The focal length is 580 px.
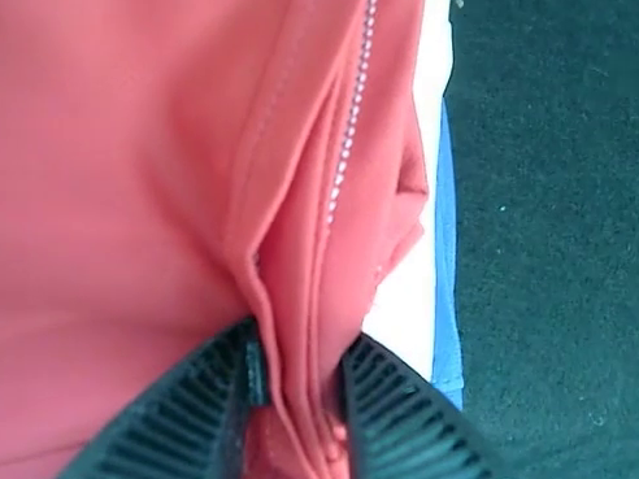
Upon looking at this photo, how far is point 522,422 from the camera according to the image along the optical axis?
20.3cm

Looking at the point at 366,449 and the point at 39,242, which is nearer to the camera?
the point at 366,449

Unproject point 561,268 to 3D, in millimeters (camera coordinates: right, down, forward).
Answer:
(86, 10, 207)

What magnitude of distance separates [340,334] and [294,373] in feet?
0.041

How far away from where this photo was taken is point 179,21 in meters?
0.134

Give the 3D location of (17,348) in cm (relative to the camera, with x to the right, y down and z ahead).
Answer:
(-7.0, 2.5, 13.8)

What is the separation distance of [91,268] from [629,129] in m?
0.191

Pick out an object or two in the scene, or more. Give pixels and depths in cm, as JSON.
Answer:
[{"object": "red shirt", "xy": [99, 191], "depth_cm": 13.6}]

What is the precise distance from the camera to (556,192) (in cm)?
20.7

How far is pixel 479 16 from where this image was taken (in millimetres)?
199

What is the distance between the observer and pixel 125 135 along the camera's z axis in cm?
13.6

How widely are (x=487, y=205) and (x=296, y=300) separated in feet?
0.344

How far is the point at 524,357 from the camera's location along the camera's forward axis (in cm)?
20.3

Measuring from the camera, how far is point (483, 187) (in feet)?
0.654

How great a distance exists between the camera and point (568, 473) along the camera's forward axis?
208mm

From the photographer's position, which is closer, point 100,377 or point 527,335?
point 100,377

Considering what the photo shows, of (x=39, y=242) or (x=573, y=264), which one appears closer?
(x=39, y=242)

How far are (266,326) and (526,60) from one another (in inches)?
5.62
